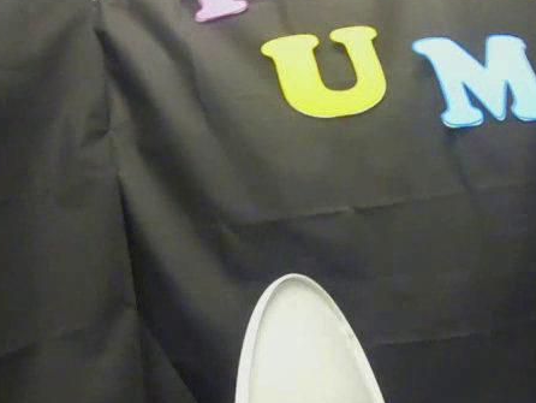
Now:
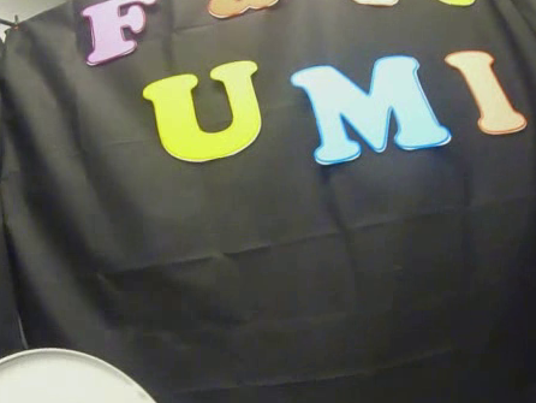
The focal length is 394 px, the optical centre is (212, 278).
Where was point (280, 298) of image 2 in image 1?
[410, 257]
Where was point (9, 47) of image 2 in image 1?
[103, 4]
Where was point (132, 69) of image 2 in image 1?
[246, 27]
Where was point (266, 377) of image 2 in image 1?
[391, 336]
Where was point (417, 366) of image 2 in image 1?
[527, 329]
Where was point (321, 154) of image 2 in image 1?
[448, 117]
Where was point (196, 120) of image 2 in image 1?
[320, 78]
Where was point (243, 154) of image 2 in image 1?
[369, 113]
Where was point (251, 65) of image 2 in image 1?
[370, 30]
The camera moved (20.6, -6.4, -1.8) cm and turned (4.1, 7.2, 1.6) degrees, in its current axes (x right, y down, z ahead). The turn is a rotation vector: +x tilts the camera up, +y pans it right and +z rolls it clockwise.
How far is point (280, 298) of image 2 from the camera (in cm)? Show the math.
Match in image 1: (410, 257)
Lens distortion: too large to triangulate
Estimated depth ≈ 96.9 cm
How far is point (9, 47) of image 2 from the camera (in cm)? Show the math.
Match in image 1: (103, 4)
Lens distortion: too large to triangulate
Estimated depth ≈ 110.3 cm
